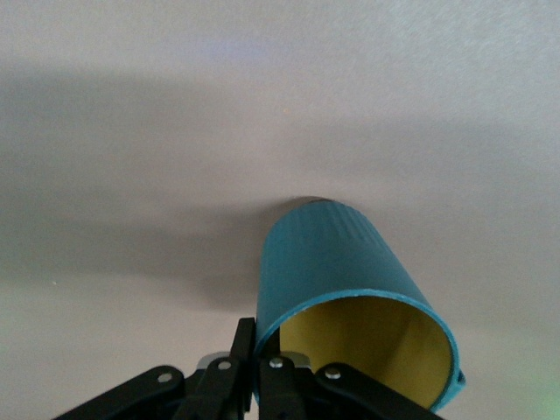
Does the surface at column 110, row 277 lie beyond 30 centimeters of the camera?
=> nope
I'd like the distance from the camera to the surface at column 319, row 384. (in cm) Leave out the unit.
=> 10.7
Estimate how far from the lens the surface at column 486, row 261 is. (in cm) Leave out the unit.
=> 23.4
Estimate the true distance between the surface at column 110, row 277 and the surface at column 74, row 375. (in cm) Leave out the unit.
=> 10.8
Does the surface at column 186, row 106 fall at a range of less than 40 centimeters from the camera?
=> yep
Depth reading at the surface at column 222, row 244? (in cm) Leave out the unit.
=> 22.1
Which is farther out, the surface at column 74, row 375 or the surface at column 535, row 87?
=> surface at column 74, row 375
